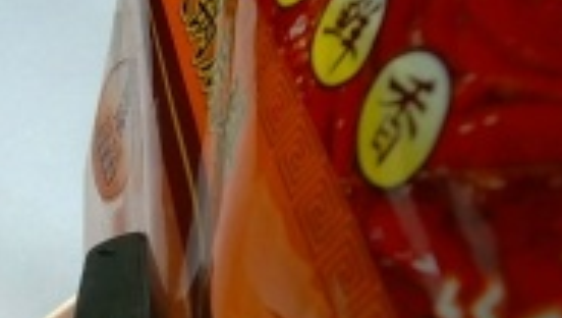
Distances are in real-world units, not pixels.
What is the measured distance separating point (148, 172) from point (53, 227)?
0.232m

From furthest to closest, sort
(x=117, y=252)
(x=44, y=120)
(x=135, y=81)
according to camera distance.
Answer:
(x=44, y=120), (x=135, y=81), (x=117, y=252)

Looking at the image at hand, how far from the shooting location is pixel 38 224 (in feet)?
1.073

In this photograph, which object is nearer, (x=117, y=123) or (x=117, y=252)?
(x=117, y=252)

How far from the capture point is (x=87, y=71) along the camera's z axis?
1.367ft

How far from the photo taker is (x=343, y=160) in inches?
2.51

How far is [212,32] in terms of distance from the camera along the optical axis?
10.3 cm

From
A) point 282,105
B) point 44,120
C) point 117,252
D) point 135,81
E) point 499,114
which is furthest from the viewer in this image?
point 44,120

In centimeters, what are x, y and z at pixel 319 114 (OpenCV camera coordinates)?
(0.3, -0.4, 6.8)

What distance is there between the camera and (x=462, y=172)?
5.3cm

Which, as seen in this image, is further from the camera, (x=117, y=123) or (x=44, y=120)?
(x=44, y=120)

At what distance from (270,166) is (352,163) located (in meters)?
0.013

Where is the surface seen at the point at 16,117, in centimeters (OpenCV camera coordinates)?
(-15.7, -2.6, 38.1)

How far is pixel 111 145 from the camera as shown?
5.90 inches

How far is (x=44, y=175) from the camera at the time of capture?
35.2cm

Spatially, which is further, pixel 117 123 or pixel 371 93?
pixel 117 123

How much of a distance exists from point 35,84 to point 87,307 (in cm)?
34.3

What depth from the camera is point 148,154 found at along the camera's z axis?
0.118 m

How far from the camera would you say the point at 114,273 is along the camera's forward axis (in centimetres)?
10.1

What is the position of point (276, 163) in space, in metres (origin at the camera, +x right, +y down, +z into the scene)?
(-0.001, 0.001, 0.072)

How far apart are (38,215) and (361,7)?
29.9 centimetres

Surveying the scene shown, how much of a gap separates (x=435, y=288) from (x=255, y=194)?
2.7 centimetres
